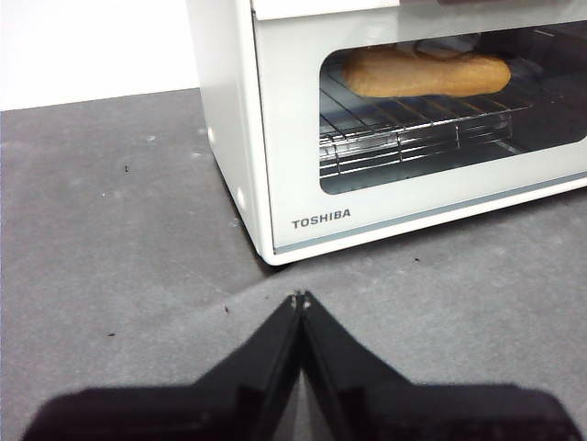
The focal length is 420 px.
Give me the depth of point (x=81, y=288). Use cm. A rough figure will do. 29 cm
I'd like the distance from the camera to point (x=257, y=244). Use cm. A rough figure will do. 27 cm
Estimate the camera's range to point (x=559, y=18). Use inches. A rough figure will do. 10 in
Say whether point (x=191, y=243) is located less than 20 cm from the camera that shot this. no
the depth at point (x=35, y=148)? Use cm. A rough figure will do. 49 cm
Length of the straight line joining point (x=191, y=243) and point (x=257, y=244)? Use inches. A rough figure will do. 3 in
